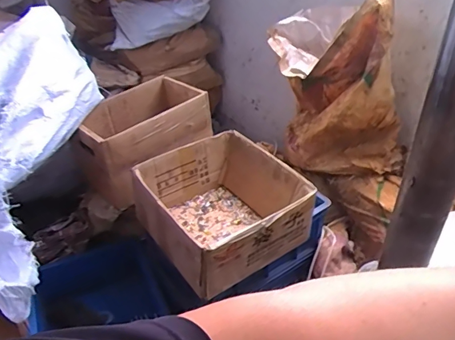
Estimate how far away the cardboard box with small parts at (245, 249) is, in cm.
94.7
